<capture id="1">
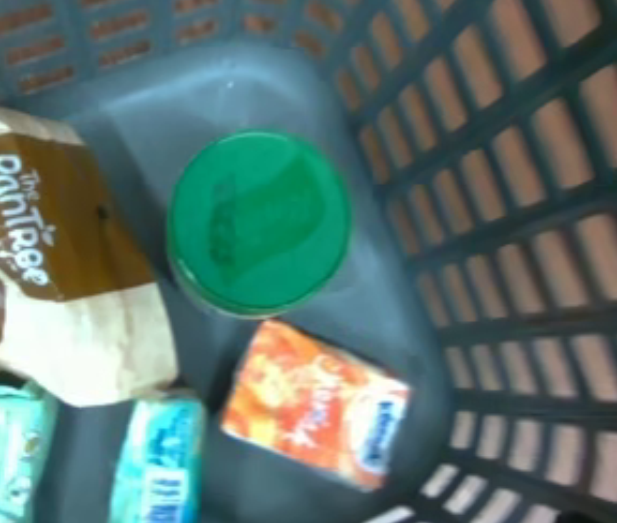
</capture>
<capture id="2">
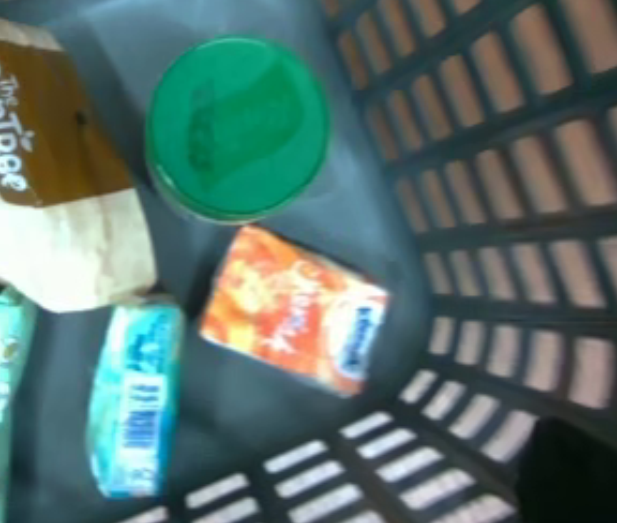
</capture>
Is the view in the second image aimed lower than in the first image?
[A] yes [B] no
A
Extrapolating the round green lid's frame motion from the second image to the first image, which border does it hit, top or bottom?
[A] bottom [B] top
A
